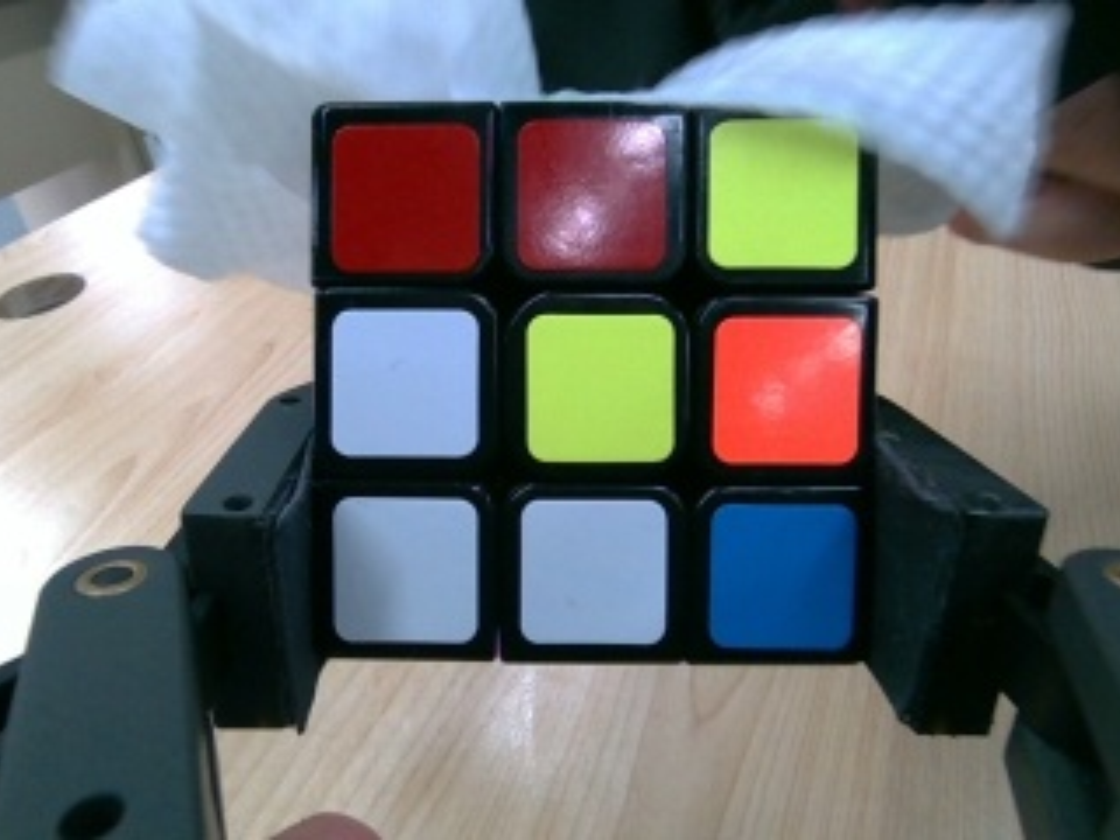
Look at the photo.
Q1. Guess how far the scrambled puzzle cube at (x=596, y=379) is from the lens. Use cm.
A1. 8.0 cm

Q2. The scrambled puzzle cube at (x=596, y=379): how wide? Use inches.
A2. 2.3 in

